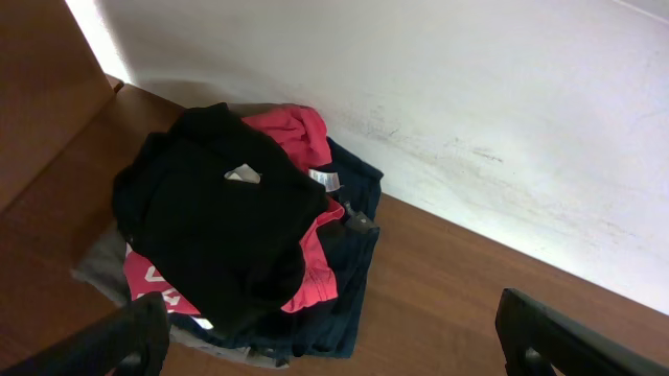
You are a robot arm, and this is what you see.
Estimate, in the real 3D scene, the distance from pixel (596, 42) to pixel (215, 240).
A: 62.3 centimetres B: 19.7 centimetres C: 11.1 centimetres D: 35.0 centimetres
D
How far apart are pixel (38, 159) and pixel (421, 127) in real space, point to point?
A: 49.9 centimetres B: 92.1 centimetres C: 14.6 centimetres D: 27.0 centimetres
A
Am I right that pixel (38, 159) is closer to the camera than pixel (398, 63), or not?
A: Yes B: No
B
depth of pixel (596, 42)
A: 6.1 centimetres B: 9.9 centimetres C: 16.0 centimetres D: 25.8 centimetres
D
Less than 20 centimetres from the camera: is that where pixel (441, 107) is?
A: Yes B: No
B
Depth estimate for pixel (421, 127), please.
A: 39.8 centimetres B: 27.7 centimetres
A
please estimate depth for pixel (215, 240)
A: 30.6 centimetres B: 20.0 centimetres
A
